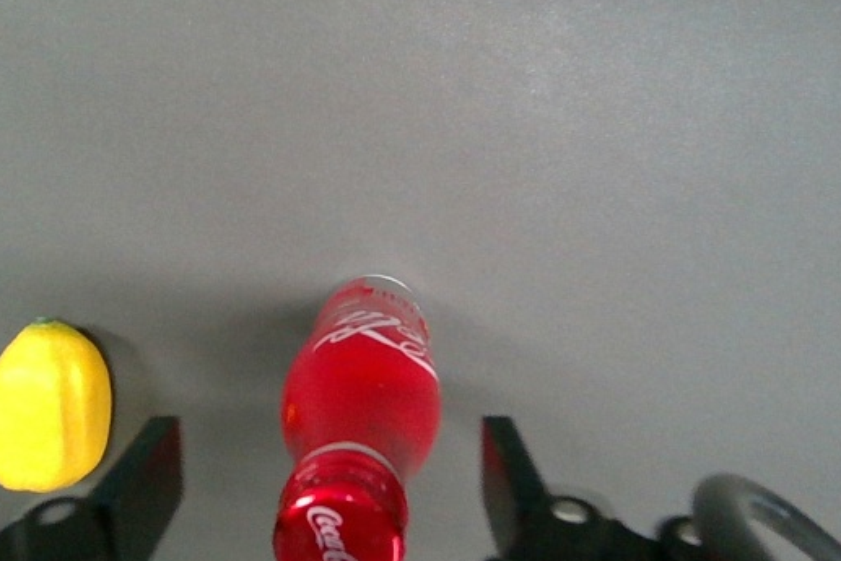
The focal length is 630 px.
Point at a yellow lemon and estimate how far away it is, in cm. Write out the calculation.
Position in the image: (46, 400)
Edges: (37, 490), (52, 321)
Apparent size = sqrt((52 - 37)^2 + (490 - 321)^2) = 170 px
Real size ≈ 7.4 cm
Depth = focal length * real size / apparent size = 630 * 7.4 / 170 = 27.4 cm
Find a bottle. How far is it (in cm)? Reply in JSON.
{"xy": [360, 392], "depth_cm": 16.0}
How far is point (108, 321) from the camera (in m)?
0.305
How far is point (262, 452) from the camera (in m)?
0.307
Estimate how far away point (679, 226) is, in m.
0.292
